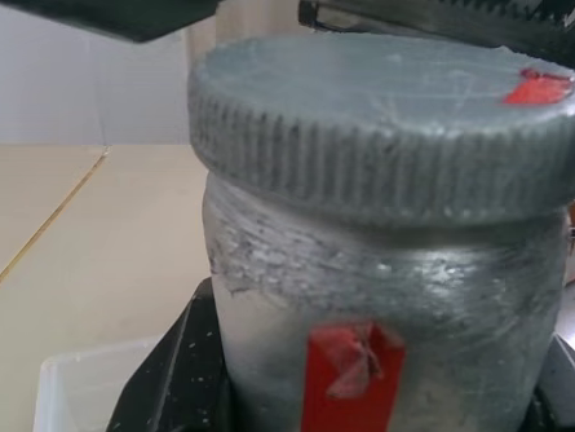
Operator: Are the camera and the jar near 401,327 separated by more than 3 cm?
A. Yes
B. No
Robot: A
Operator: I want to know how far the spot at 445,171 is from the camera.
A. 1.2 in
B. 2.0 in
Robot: B
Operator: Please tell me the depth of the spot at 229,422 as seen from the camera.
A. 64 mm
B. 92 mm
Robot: A
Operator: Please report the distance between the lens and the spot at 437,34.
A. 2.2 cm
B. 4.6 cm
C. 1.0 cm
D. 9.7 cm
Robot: D
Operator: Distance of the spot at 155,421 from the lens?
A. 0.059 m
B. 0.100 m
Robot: A
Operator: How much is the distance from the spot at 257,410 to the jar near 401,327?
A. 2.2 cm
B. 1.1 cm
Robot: A
